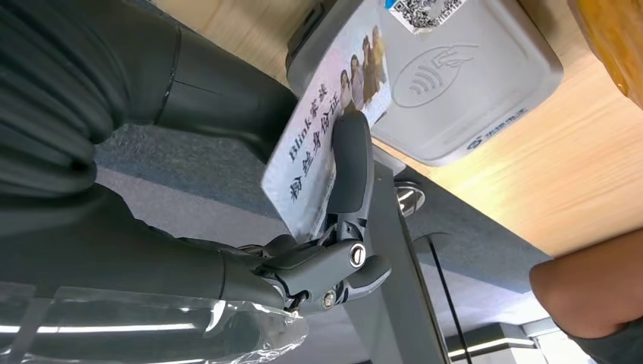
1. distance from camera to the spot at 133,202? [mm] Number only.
1230
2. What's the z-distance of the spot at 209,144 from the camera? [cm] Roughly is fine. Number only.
108
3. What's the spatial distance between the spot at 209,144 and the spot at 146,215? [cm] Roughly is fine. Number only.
48
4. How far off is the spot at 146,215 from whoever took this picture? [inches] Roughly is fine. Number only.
52
